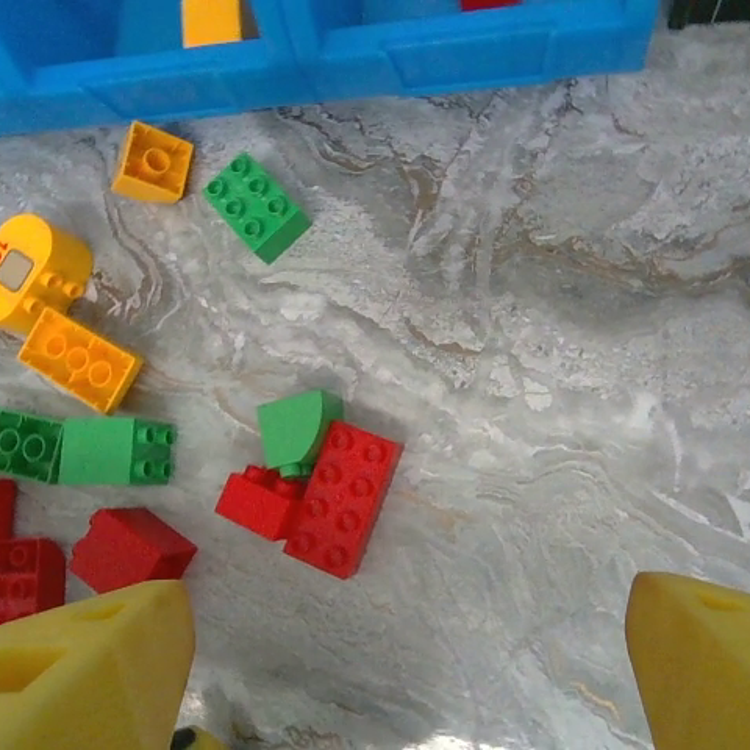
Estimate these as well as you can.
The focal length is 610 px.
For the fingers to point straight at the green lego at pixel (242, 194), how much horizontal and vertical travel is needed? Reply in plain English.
8.1 centimeters to the left and 2.4 centimeters up, then it's aligned.
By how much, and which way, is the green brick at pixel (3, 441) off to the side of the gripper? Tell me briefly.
Maybe 20.5 centimeters to the left.
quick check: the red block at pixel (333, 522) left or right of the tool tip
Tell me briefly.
My answer: left.
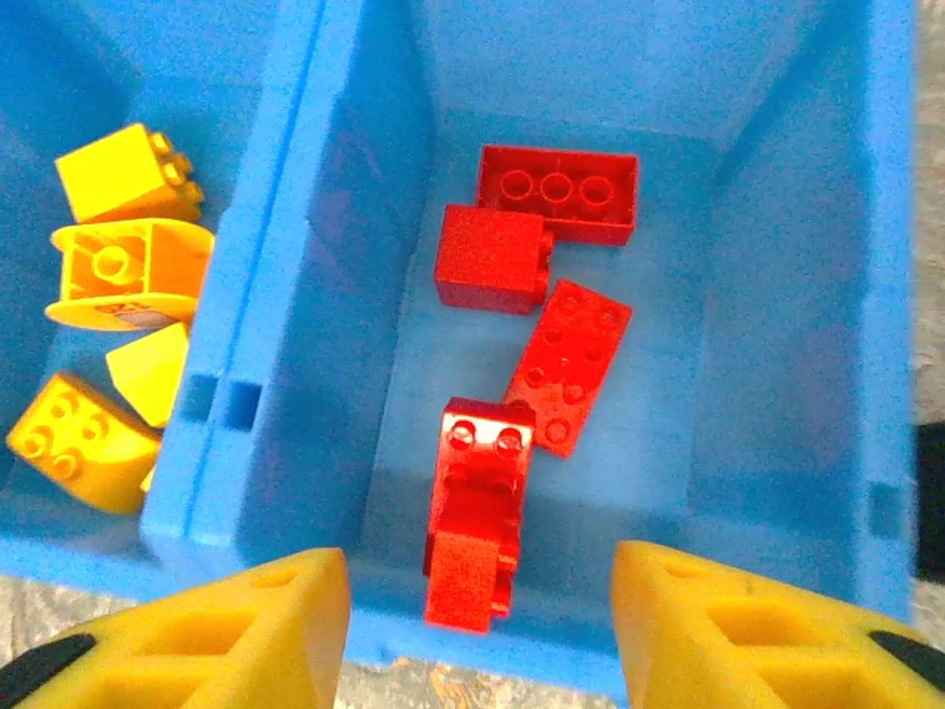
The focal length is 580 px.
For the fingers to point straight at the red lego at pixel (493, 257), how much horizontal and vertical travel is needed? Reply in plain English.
0.7 centimeters to the right and 1.2 centimeters up, then it's aligned.
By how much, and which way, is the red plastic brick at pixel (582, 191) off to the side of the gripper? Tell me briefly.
Maybe 4.3 centimeters to the right.
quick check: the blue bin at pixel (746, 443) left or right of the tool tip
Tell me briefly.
My answer: right.
